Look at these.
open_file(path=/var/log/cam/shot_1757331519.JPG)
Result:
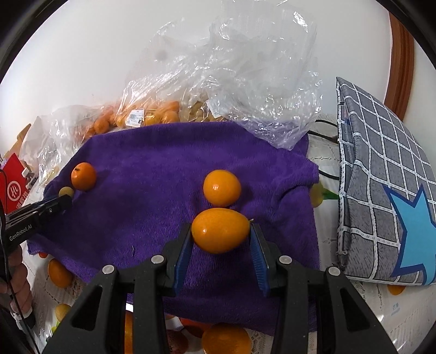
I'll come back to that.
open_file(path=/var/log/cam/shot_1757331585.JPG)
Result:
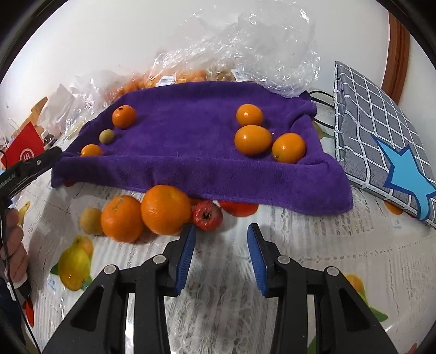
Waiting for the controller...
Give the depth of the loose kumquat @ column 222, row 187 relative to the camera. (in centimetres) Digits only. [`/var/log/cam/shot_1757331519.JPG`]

14.3

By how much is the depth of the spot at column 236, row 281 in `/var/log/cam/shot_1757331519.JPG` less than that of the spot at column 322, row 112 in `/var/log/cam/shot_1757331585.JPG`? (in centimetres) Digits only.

13.9

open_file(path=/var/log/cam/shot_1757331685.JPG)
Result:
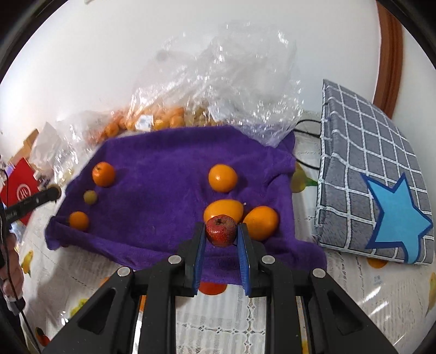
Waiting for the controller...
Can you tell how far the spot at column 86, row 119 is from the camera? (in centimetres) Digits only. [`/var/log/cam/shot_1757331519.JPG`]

28.2

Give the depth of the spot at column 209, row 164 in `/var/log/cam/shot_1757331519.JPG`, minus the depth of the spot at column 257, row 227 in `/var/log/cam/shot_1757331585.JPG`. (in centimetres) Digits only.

8.9

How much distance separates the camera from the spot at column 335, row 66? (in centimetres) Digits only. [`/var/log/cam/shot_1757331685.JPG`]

27.3

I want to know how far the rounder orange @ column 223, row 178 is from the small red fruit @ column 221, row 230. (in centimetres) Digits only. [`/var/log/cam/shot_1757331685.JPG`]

9.4

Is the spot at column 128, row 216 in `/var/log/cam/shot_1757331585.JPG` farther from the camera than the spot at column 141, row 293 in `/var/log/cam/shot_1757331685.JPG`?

yes

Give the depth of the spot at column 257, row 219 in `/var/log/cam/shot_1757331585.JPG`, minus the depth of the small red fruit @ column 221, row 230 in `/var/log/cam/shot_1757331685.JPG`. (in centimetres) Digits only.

3.0

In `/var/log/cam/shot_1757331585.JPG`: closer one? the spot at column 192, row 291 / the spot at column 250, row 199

spot at column 192, row 291

